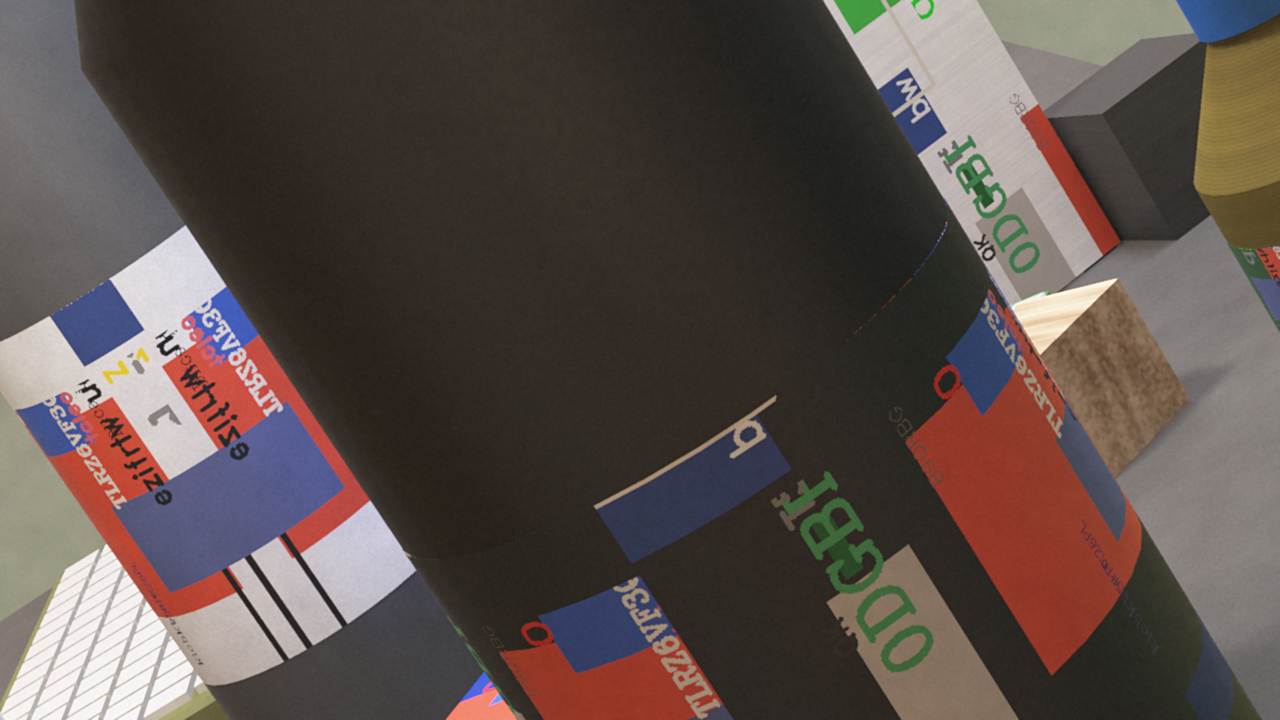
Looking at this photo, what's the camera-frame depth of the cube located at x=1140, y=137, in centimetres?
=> 93.0 centimeters
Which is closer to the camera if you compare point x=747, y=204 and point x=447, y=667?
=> point x=747, y=204
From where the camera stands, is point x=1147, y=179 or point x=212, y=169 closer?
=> point x=212, y=169
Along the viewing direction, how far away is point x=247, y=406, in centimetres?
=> 90.0 centimeters
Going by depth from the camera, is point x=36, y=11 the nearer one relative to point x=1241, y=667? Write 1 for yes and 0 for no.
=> 0
